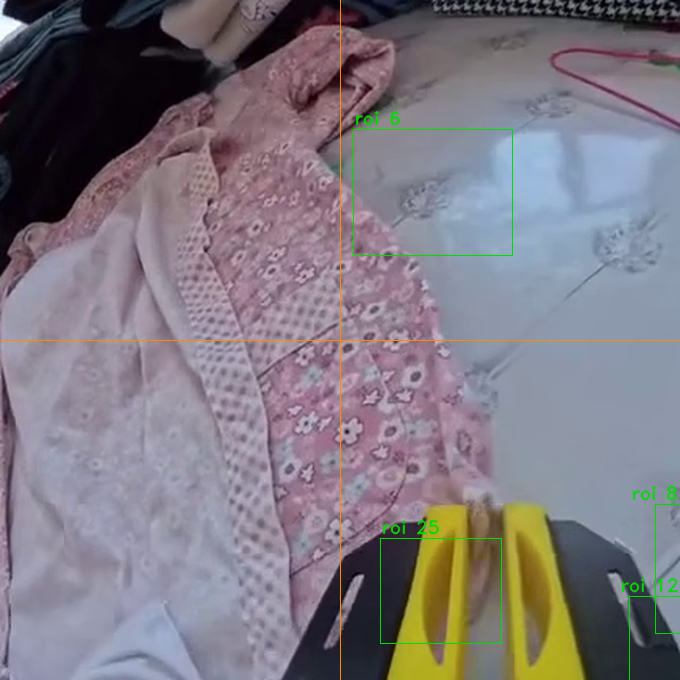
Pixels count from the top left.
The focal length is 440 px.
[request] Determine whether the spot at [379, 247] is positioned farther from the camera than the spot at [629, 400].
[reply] yep
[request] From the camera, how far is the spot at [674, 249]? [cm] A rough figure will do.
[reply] Close to 17 cm.
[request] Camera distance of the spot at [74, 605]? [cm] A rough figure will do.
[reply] Around 24 cm.
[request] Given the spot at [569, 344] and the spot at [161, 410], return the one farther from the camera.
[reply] the spot at [161, 410]
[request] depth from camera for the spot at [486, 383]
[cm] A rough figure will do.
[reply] Depth: 18 cm.
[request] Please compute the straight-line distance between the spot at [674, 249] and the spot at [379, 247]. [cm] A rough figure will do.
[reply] The distance is about 14 cm.
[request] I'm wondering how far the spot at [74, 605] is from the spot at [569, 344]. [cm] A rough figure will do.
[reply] I get 33 cm.
